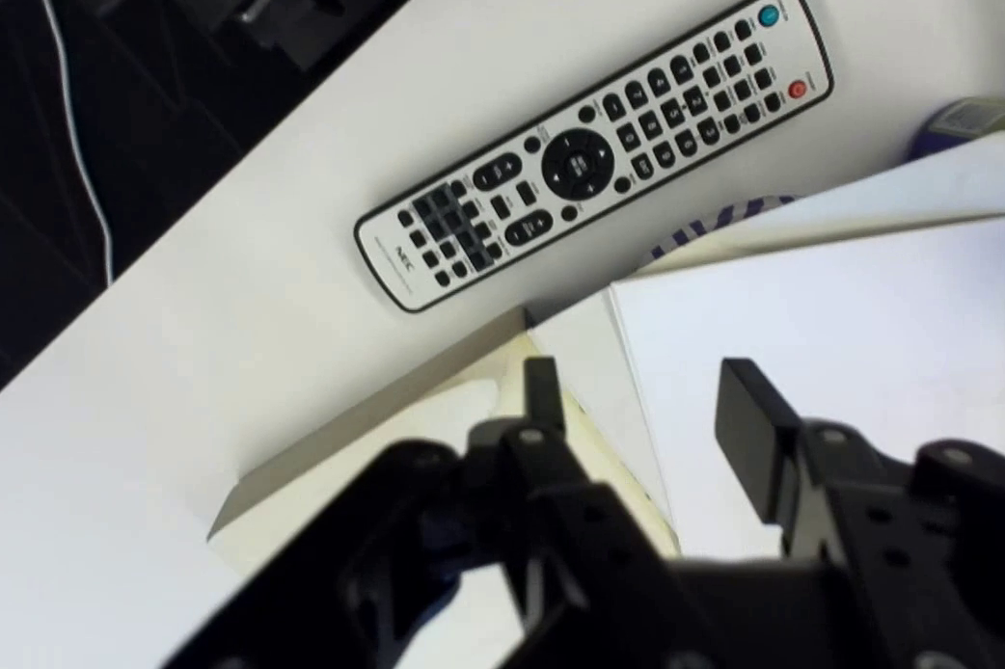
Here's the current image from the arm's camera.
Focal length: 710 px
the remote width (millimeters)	49
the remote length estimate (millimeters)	212
